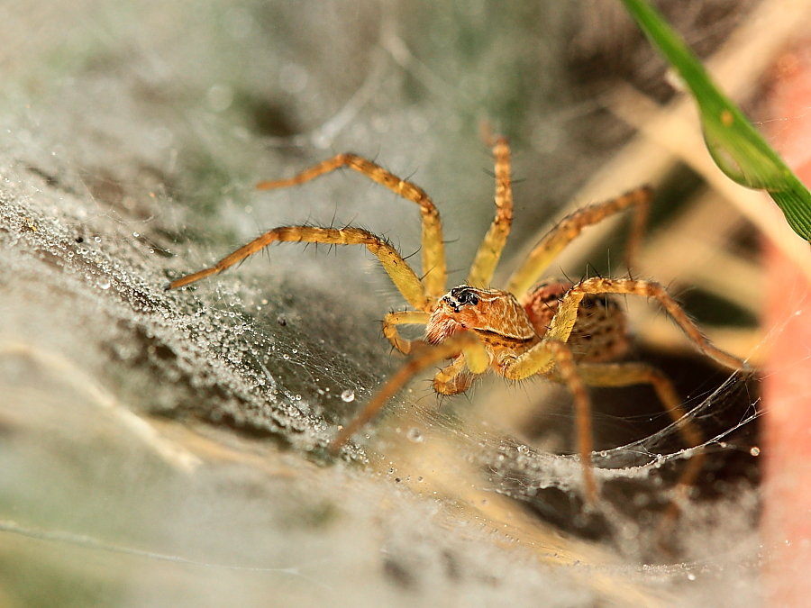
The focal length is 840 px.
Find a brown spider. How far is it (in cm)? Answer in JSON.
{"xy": [511, 313], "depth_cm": 4.5}
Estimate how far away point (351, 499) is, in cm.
4.0
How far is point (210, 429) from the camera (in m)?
0.040
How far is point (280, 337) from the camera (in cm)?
3.9
